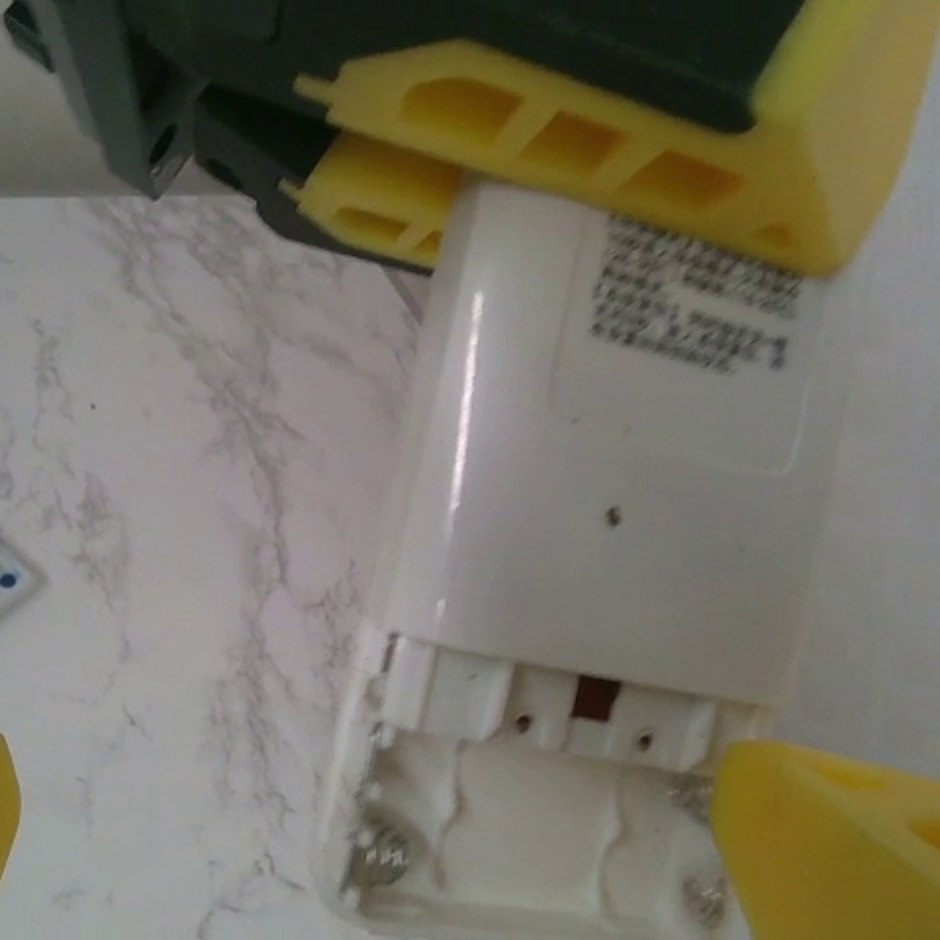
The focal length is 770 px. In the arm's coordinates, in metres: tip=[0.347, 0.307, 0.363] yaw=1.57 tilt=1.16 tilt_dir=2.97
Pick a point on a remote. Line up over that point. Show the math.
Remote: pixel (619, 492)
Going straight down, the gripper lands at: (368, 773)
Gap right in the picture ≈ 0.015 m
Gap up in the picture ≈ 0.020 m
Picture right, in the arm's axes = (cos(yaw), sin(yaw)) = (cos(1.57), sin(1.57)) = (0.001, 1.000)
Picture up, in the arm's axes = (-sin(yaw), cos(yaw)) = (-1.000, 0.001)
Move = gap right · picture right + gap up · picture up = 0.015 · (0.001, 1.000) + 0.020 · (-1.000, 0.001) = (-0.020, 0.015) m
Goal = tip + move = (0.347, 0.307) + (-0.020, 0.015) = (0.327, 0.322) m
Length of the move = √((-0.020)² + 0.015²) = 0.025 m
Lined up already (within 0.02 m)? 0.025 ≥ 0.02, so no
